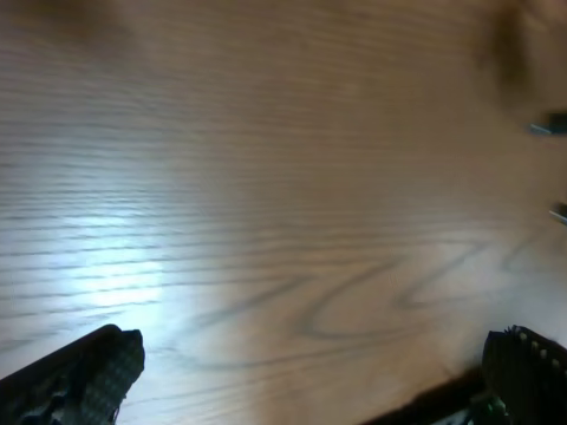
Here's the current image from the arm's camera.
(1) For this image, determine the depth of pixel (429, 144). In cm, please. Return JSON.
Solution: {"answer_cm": 25.9}
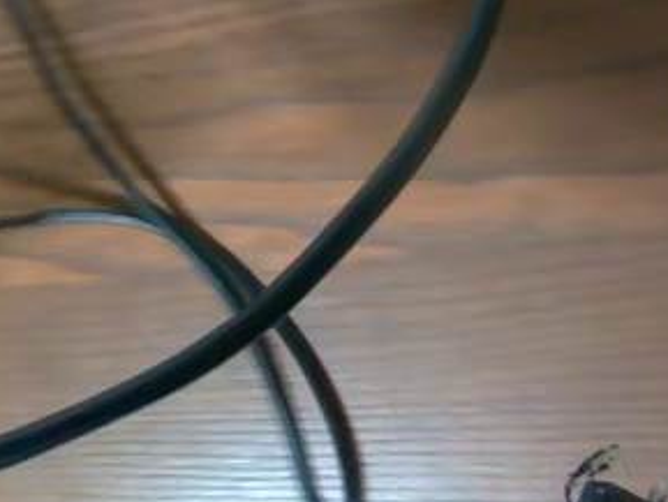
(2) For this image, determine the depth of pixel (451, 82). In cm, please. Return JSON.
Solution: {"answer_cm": 24.1}
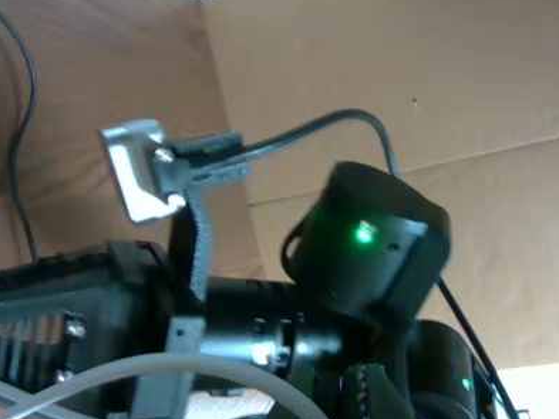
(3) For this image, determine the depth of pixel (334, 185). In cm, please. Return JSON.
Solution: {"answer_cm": 22.4}
